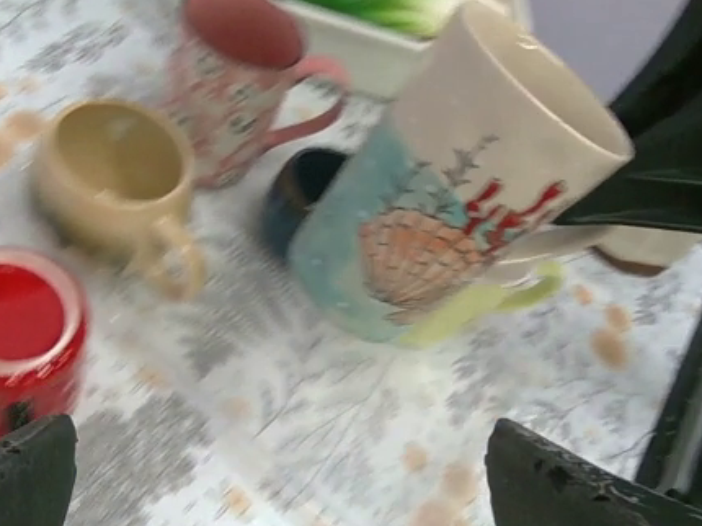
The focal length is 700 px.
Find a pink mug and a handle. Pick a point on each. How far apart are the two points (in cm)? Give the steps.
Pink mug: at (237, 66), depth ~ 44.0 cm
Handle: at (178, 286), depth ~ 43.3 cm
Offset across the image ~ 14.4 cm
Depth offset = 44.0 - 43.3 = 0.7 cm
Distance = sqrt(offset across the image**2 + depth offset**2) = sqrt(14.4**2 + 0.7**2) = 14.4 cm
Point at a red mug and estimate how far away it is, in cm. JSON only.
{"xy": [0, 304], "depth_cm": 35.2}
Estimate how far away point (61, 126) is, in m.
0.414
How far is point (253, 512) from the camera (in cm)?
43.4
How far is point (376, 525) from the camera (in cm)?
45.8
